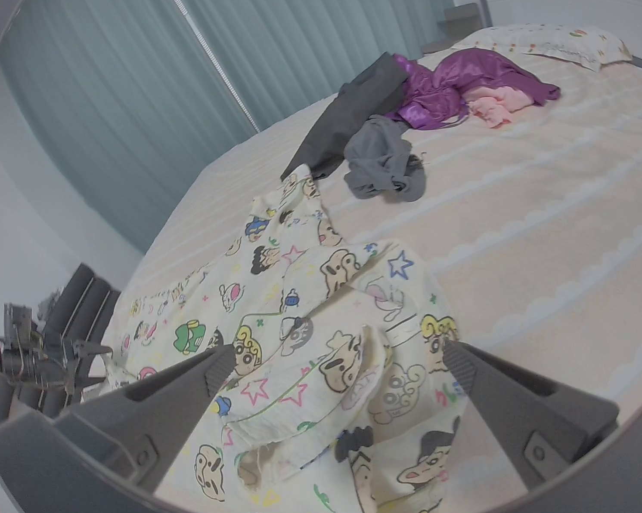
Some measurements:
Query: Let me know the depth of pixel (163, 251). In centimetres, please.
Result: 57.6 cm
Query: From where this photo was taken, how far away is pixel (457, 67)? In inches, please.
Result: 11.0 in
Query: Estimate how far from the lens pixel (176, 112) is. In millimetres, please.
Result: 1154 mm
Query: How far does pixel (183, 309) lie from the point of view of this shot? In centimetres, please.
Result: 28.4 cm
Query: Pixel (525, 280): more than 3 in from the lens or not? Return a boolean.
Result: true
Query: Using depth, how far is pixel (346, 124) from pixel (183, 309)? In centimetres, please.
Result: 38.8 cm
